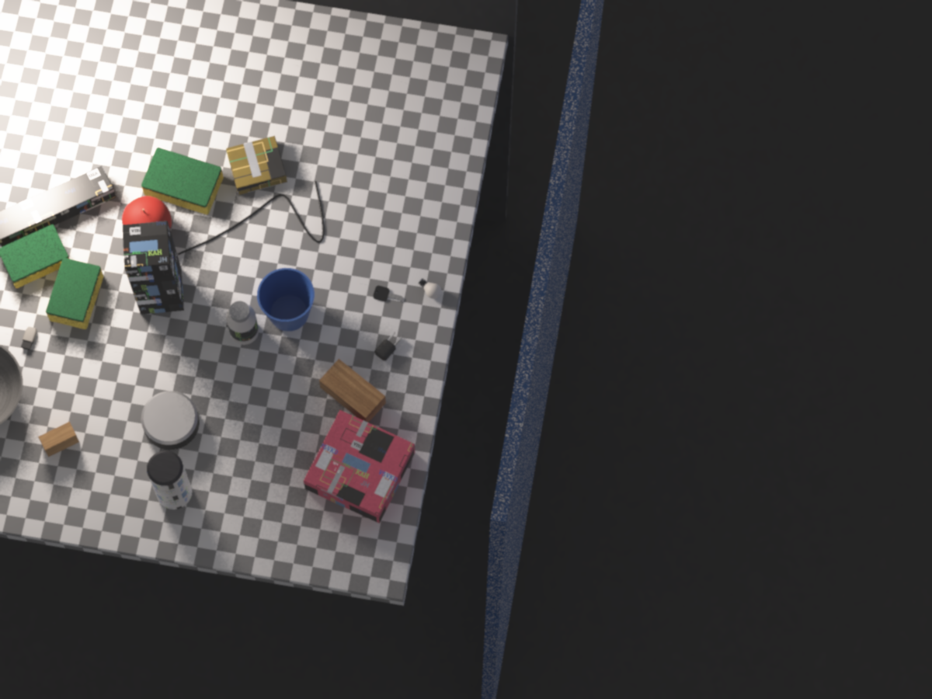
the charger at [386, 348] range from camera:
371 centimetres.
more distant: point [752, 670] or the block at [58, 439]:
Point [752, 670].
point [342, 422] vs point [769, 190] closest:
Point [342, 422].
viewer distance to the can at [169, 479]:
352 centimetres.
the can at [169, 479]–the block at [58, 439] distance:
23 centimetres.
